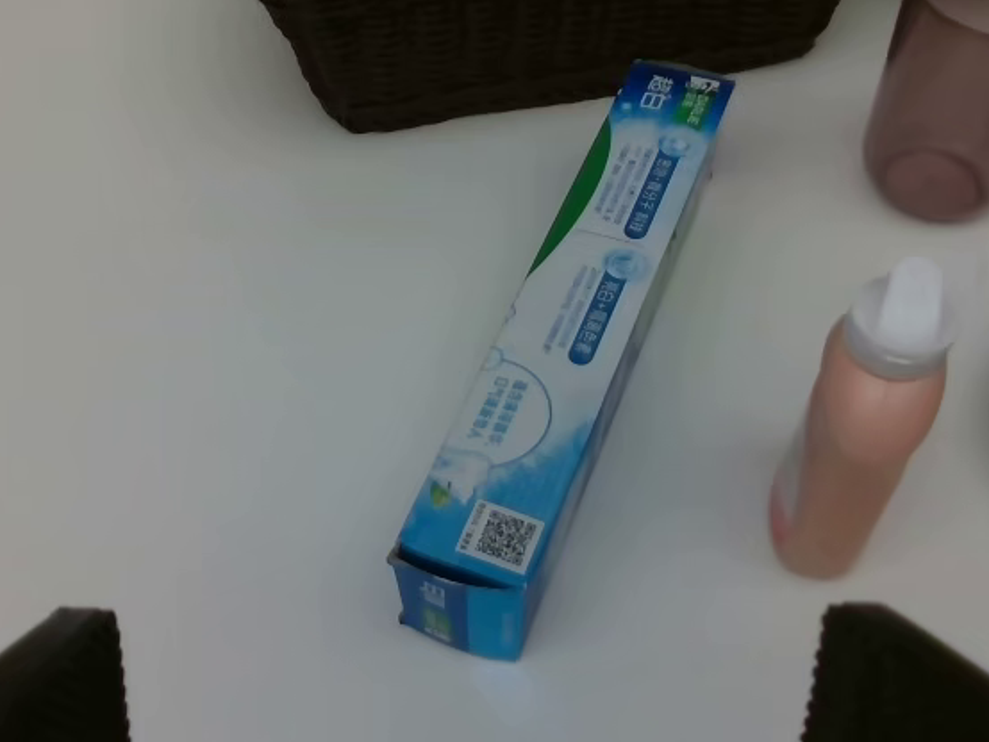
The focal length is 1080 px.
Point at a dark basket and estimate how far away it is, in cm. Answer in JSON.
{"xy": [407, 32], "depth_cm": 44.8}
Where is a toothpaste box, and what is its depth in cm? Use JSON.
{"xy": [475, 553], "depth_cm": 31.1}
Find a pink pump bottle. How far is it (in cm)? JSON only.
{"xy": [877, 396], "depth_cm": 29.3}
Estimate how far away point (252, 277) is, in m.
0.453
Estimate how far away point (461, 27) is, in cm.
45.2
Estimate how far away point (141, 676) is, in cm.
35.6
